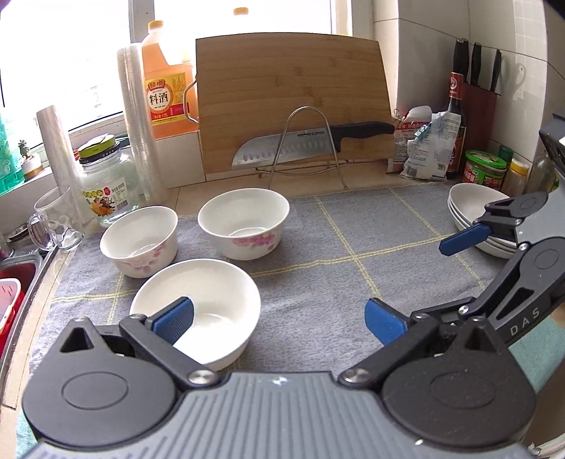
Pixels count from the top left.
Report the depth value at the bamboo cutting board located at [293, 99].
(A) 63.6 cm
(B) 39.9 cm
B
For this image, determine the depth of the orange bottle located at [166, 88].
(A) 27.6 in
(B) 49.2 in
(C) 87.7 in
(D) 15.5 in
D
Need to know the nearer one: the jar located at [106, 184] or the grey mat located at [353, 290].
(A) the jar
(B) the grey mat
B
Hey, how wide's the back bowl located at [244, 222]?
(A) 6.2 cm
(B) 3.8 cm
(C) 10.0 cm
C
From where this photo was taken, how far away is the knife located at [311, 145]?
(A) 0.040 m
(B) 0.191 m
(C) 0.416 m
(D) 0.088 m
C
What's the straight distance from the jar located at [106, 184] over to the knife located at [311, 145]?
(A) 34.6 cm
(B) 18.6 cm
A
